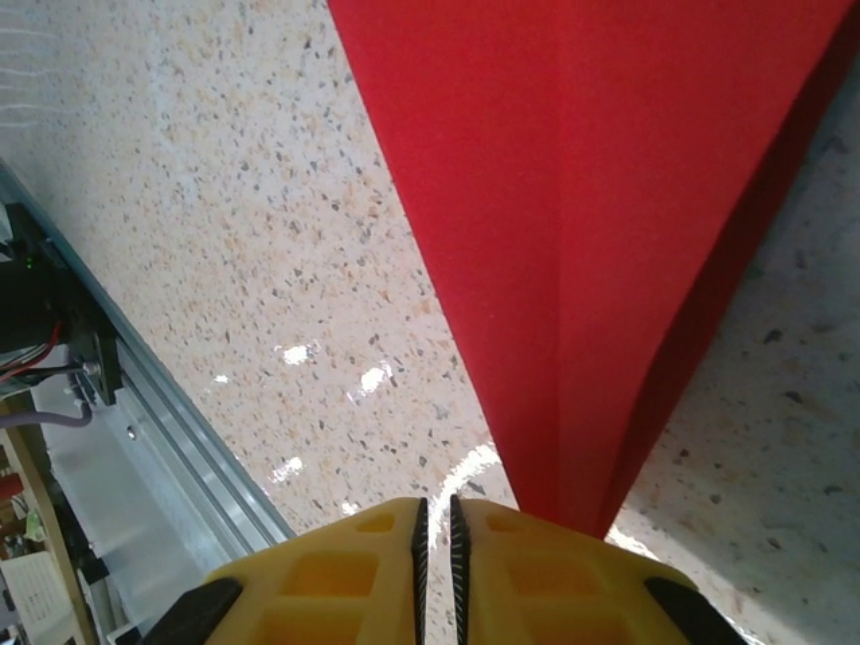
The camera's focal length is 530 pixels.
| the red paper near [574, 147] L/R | right |
